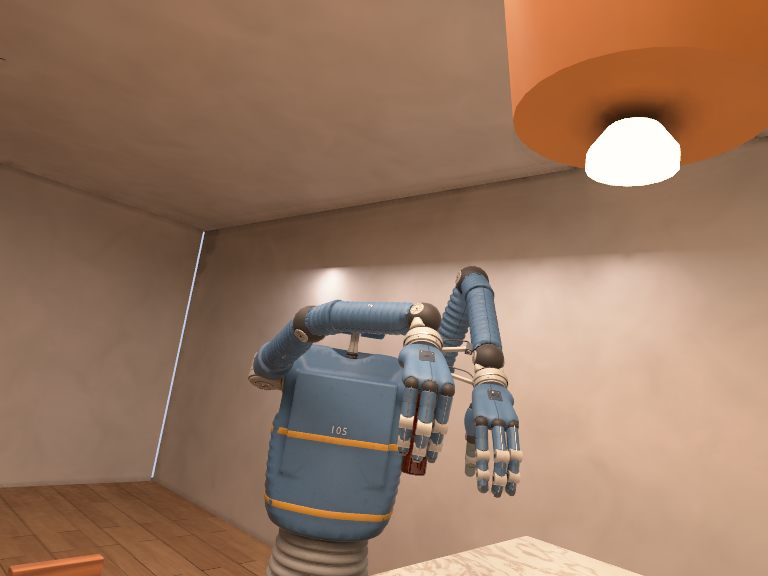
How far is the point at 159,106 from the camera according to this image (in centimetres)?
294.5

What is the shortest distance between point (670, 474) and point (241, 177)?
10.821ft

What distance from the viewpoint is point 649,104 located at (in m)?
0.574

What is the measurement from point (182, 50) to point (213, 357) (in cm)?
336.9

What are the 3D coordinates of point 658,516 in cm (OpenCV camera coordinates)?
(122.1, 101.6, 230.7)

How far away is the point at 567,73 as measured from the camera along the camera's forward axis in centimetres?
54.2

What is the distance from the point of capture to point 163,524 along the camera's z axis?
409.6cm

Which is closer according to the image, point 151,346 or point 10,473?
point 10,473

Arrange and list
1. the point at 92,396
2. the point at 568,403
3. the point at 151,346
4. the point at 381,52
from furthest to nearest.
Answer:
the point at 151,346, the point at 92,396, the point at 568,403, the point at 381,52

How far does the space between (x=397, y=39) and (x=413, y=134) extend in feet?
2.604

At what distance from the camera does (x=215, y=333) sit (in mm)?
5197

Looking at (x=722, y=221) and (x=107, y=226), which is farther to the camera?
(x=107, y=226)

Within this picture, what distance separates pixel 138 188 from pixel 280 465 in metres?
3.700

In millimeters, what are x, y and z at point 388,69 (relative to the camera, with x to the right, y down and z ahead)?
(20, -956, 2270)

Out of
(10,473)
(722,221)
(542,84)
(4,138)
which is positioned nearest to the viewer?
(542,84)

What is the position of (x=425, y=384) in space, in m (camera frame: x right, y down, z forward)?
(0.081, 0.189, 1.013)

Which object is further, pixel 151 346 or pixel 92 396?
pixel 151 346

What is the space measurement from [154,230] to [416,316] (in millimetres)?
4898

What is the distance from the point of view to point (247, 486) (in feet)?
14.140

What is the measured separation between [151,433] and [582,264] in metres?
4.599

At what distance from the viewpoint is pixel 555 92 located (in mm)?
578

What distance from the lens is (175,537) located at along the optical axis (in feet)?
12.646

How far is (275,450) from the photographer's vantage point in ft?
5.749
